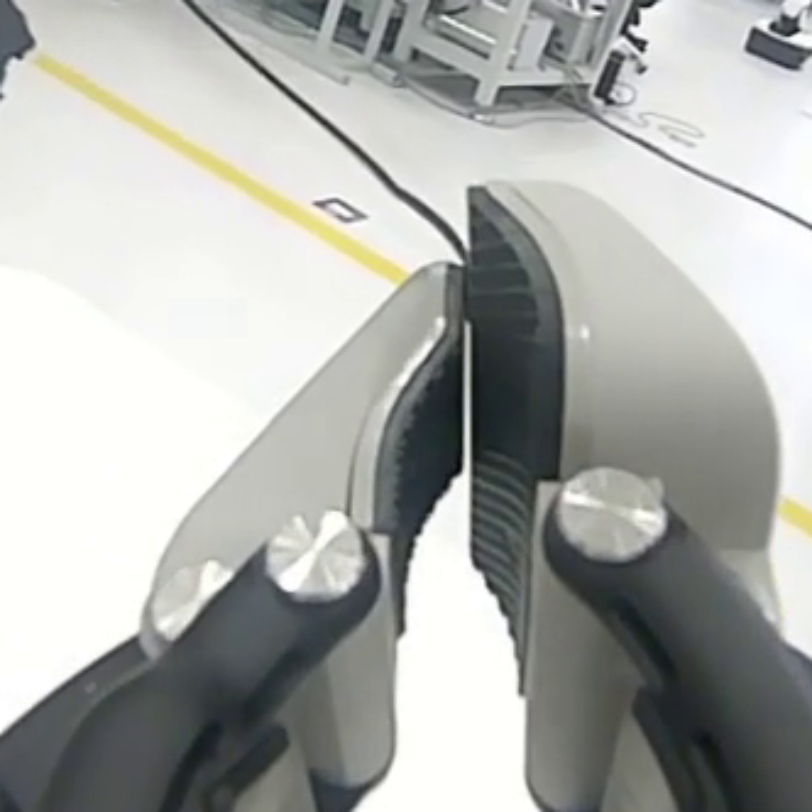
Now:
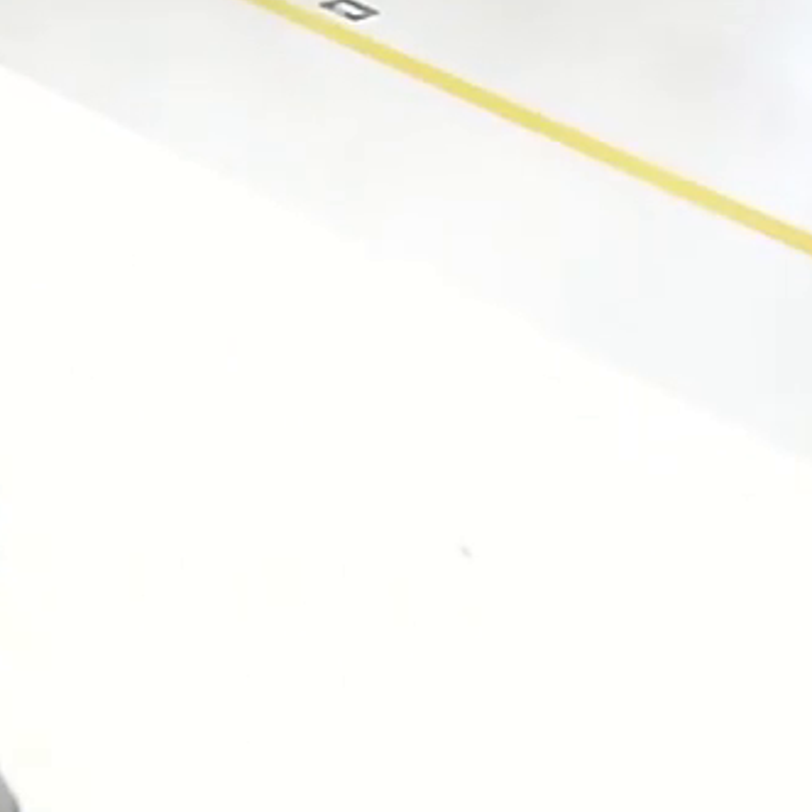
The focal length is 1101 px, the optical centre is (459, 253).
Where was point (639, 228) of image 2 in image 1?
hidden
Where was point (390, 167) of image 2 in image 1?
hidden
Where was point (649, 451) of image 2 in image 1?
hidden
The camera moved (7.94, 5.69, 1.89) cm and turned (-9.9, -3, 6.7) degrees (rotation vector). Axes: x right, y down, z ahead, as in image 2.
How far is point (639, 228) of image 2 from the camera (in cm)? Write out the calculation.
Match in image 1: hidden, so can't triangulate
Depth by eye ~ 225.4 cm
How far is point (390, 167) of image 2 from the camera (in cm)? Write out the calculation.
Match in image 1: hidden, so can't triangulate
Depth by eye ~ 224.2 cm
